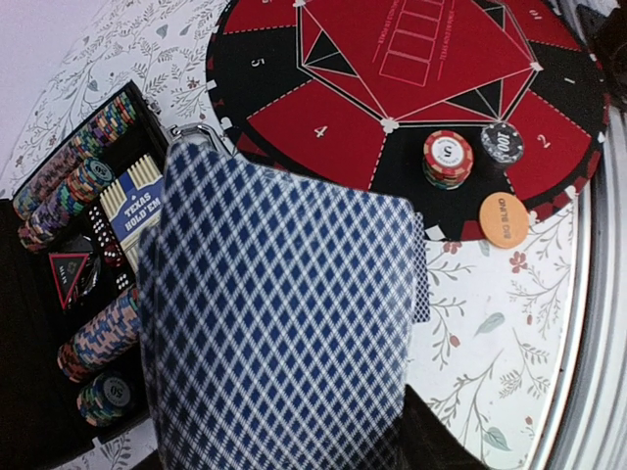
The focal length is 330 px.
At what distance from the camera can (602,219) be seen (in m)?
0.239

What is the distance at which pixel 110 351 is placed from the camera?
22.2cm

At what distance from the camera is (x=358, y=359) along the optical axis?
6.7cm

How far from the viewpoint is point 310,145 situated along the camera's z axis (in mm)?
286

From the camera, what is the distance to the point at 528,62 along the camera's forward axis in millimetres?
289

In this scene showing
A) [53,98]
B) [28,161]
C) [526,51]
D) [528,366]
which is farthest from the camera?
[53,98]

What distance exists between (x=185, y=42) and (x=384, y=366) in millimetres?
417

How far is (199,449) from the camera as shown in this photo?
5.0cm

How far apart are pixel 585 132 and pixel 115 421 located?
526mm

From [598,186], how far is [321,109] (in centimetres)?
29.1

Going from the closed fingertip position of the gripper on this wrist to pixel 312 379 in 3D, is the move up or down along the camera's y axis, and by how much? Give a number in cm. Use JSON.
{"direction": "up", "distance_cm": 2.3}

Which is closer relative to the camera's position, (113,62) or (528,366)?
(528,366)

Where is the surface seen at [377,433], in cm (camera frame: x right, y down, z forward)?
(1.6, 4.8, 6.8)

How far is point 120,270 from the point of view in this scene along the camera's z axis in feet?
0.848

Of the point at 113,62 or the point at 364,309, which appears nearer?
the point at 364,309

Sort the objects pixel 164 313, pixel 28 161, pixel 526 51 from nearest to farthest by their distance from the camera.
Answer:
pixel 164 313, pixel 526 51, pixel 28 161

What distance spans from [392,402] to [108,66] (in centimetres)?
48.8

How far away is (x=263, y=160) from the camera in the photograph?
28.7 cm

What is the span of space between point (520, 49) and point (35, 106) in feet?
2.186

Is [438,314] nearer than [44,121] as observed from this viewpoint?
Yes

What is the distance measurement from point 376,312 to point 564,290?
0.263 m

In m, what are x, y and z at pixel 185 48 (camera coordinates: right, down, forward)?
(-0.151, -0.220, 0.342)

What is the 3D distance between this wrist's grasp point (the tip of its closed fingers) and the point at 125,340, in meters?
0.197

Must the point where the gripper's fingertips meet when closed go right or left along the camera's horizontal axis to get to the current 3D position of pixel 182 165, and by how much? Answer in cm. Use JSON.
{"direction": "left", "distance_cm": 2.2}

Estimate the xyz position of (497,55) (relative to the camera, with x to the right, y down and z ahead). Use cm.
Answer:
(20.5, -19.3, 29.4)

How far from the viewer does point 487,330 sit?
23.2cm

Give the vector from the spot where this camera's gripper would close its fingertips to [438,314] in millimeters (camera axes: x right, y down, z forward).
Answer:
(98, 13, 146)
